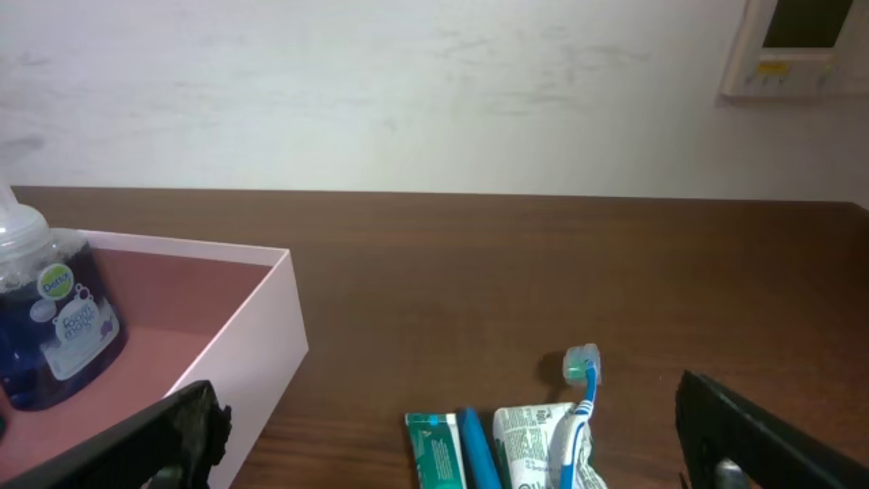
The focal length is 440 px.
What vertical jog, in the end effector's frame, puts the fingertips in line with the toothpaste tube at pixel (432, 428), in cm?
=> down: 14.9 centimetres
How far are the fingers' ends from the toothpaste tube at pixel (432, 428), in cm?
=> 19.8 centimetres
